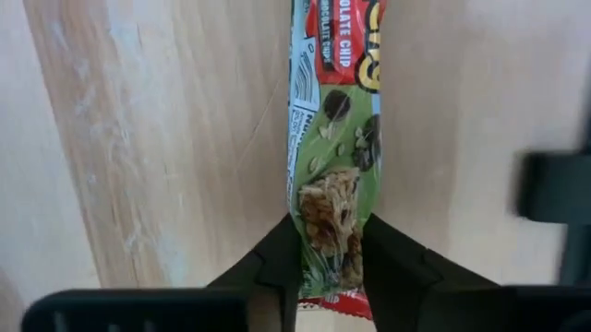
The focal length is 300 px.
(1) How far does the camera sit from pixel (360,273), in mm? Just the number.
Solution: 87
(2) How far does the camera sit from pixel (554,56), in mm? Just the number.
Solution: 111
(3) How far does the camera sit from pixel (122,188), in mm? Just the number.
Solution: 122
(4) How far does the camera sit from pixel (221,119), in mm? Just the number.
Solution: 116
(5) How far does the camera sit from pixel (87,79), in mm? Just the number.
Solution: 111
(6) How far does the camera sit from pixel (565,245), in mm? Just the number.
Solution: 130
